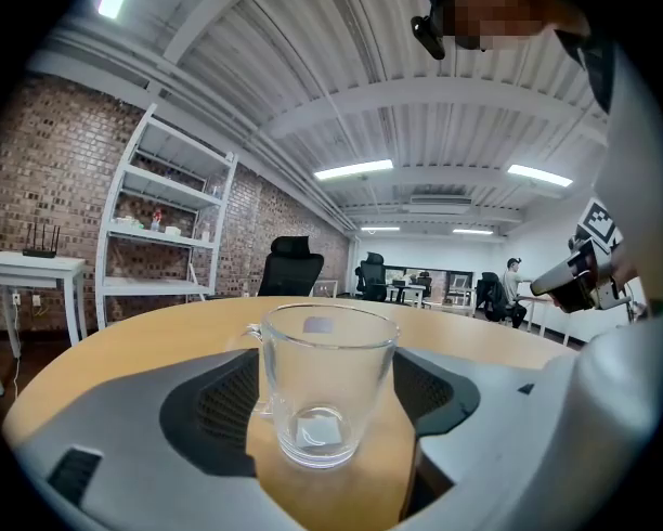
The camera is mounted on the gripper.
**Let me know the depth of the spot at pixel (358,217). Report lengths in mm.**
~4903 mm.

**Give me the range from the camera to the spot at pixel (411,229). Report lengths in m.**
~4.920 m.

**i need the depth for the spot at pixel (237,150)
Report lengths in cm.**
~190.9 cm.

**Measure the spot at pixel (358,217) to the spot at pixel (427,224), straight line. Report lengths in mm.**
~2212 mm.

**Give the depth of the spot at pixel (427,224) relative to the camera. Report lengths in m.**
~4.687 m.

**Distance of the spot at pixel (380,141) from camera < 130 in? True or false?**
True.

